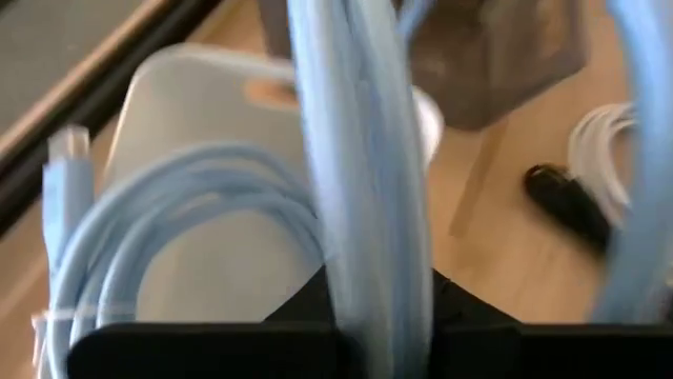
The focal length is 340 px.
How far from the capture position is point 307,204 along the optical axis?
16.1 centimetres

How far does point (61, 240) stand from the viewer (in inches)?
4.58

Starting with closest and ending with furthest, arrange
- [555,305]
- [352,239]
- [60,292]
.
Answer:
[352,239] < [60,292] < [555,305]

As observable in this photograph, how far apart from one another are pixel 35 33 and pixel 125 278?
0.20 meters

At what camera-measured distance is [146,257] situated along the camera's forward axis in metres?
0.13

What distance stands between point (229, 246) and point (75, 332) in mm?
67

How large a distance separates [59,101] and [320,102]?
0.687ft

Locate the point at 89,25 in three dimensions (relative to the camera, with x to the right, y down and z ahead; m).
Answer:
(-0.166, -0.111, 0.223)

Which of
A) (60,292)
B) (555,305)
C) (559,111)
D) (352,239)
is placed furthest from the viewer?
(559,111)

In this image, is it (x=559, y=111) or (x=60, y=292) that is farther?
(x=559, y=111)

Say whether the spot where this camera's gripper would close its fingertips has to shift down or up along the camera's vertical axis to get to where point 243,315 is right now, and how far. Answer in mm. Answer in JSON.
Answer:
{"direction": "down", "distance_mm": 41}

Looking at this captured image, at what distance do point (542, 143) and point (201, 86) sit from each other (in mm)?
253

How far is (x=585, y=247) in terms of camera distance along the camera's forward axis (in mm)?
246

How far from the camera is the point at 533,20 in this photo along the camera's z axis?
22.4 cm

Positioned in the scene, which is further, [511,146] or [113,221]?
[511,146]

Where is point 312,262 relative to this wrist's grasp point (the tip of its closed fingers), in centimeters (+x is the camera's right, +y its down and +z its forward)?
(-2.3, 1.5, 5.5)

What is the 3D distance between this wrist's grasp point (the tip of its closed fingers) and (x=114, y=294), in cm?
9.0

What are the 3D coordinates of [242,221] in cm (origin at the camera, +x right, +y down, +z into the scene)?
(-4.7, 1.4, 16.5)

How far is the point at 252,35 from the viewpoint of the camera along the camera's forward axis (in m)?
0.25

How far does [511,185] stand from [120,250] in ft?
0.81

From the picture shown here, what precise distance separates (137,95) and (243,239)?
0.08 meters

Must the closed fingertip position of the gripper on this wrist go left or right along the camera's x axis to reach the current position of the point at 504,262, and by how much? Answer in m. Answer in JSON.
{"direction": "right", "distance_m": 0.102}

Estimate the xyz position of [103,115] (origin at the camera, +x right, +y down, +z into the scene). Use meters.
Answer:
(-0.145, -0.047, 0.207)

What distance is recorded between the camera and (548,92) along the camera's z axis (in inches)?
11.37

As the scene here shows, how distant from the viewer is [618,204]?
0.25 m

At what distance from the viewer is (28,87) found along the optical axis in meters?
0.20

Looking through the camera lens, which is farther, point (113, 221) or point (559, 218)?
point (559, 218)
